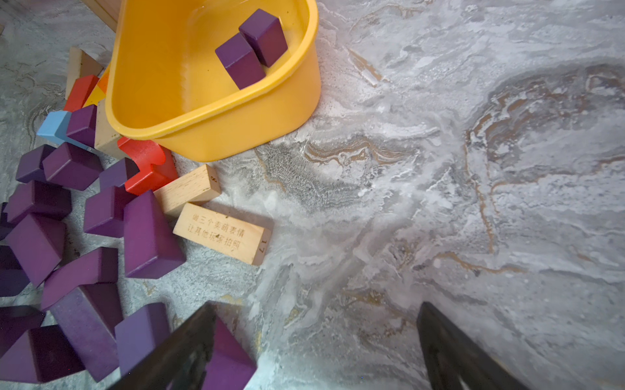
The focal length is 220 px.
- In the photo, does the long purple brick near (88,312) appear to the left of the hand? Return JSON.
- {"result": true}
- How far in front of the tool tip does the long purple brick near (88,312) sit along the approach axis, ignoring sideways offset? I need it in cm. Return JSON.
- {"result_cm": 4.6}
